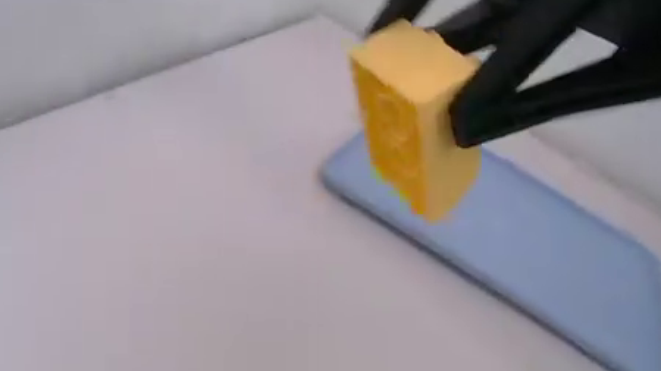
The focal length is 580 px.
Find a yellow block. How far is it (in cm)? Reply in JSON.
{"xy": [409, 74], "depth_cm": 13.9}
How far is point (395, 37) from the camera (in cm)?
14.9
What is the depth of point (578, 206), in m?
0.731
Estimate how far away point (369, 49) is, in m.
0.149
